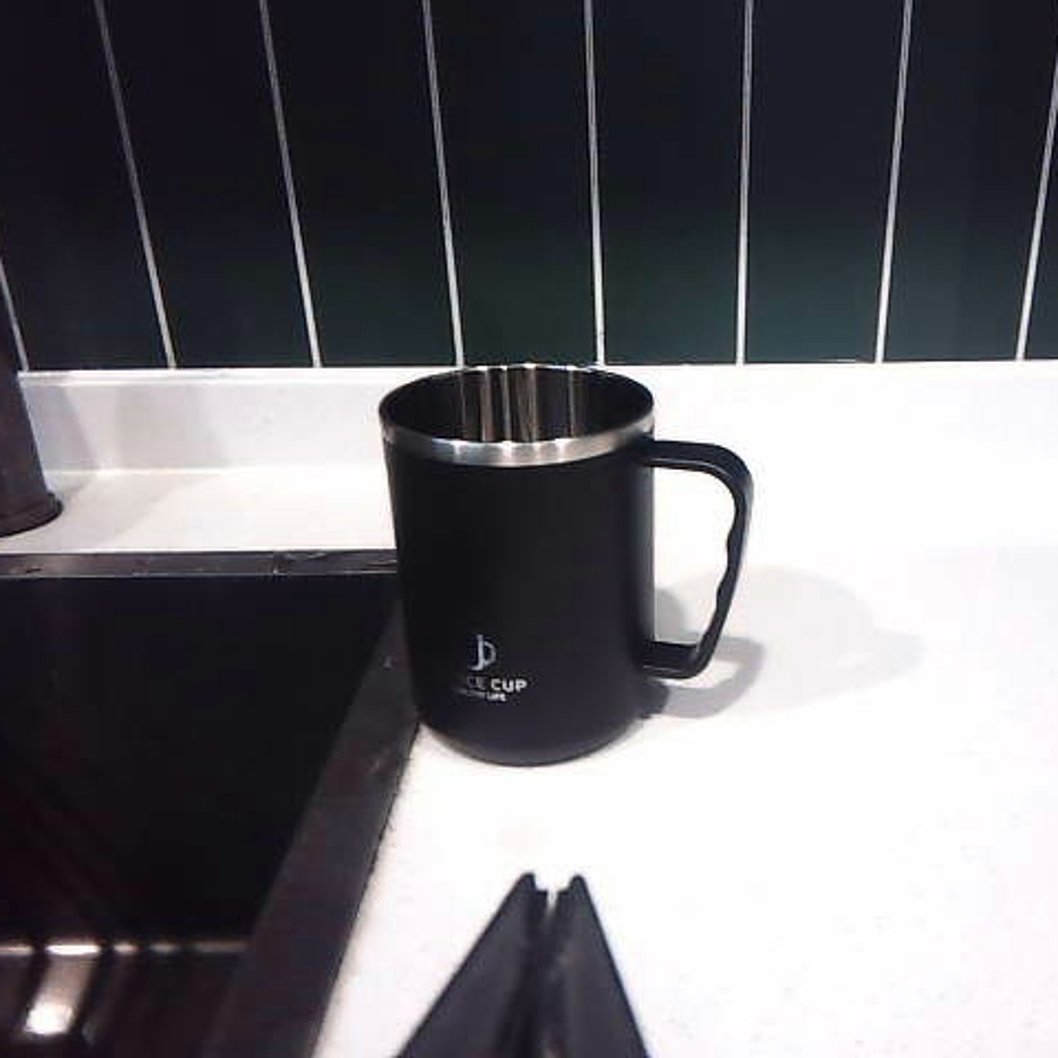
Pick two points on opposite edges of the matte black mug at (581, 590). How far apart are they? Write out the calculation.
True size ≈ 13.0 cm
Opposite edges: (557, 367), (599, 748)
Size in pixels = sqrt((599 - 557)^2 + (748 - 367)^2) = 383 px
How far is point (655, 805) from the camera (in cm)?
30.4
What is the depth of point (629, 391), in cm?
32.7
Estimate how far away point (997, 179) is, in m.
0.519
